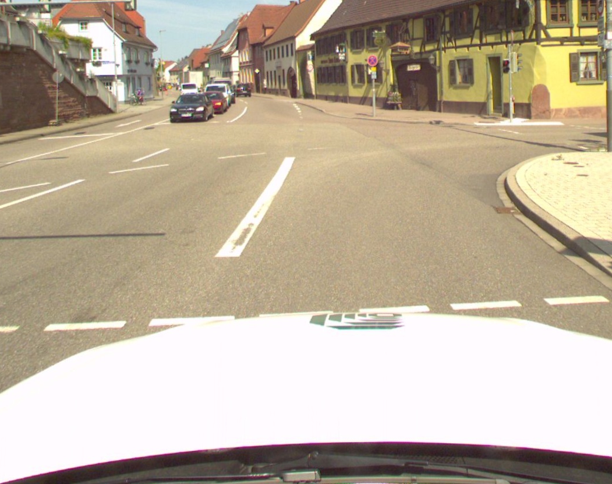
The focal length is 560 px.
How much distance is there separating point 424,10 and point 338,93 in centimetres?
1384

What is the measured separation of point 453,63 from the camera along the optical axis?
30.5 m

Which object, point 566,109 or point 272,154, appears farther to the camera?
point 566,109

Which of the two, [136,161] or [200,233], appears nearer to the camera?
[200,233]

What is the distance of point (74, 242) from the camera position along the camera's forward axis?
6577 millimetres

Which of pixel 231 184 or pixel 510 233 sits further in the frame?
pixel 231 184

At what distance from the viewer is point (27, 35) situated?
26.9 m

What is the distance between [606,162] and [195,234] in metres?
8.54

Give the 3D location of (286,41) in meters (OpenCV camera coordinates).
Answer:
(-2.02, -20.75, 57.46)

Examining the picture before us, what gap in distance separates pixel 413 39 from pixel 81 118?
21.4m

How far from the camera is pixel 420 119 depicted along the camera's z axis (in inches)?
1127

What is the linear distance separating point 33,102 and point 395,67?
21.4m

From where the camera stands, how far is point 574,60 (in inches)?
1009

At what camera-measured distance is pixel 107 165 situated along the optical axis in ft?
45.3

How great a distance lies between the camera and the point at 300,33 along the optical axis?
178 ft

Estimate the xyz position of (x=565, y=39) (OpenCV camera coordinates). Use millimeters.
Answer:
(12320, -9165, 24488)

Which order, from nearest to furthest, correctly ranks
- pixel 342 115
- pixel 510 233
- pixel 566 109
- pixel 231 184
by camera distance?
pixel 510 233
pixel 231 184
pixel 566 109
pixel 342 115

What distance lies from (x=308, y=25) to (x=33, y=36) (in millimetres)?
31219

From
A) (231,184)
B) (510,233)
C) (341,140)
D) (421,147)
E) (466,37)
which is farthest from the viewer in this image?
(466,37)

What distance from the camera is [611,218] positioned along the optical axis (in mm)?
6421

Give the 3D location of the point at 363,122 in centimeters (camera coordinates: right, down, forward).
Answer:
(302, -606, 2872)

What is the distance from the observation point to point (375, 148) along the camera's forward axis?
15.9 m

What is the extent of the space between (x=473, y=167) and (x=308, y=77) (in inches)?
1830
